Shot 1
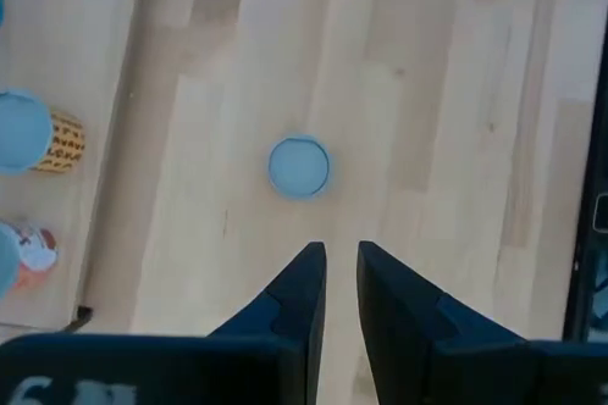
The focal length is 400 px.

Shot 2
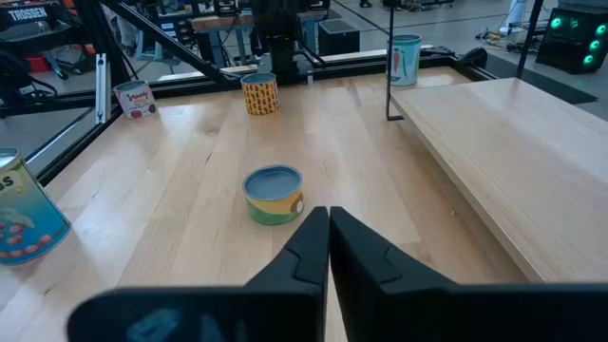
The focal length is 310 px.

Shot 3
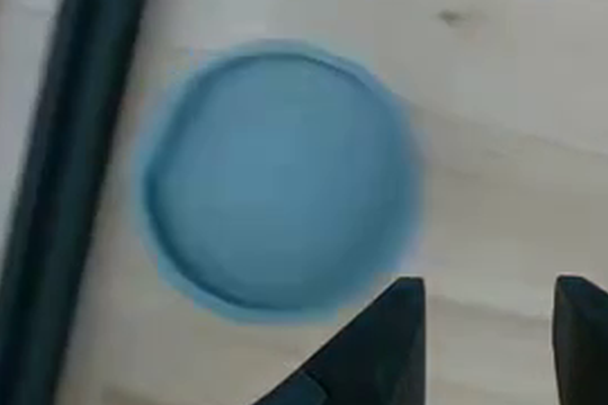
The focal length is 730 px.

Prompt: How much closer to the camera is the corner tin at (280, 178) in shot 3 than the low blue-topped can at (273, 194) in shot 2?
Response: 15.6 cm

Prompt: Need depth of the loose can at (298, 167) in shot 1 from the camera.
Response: 39.3 cm

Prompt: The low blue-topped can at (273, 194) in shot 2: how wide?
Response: 5.9 cm

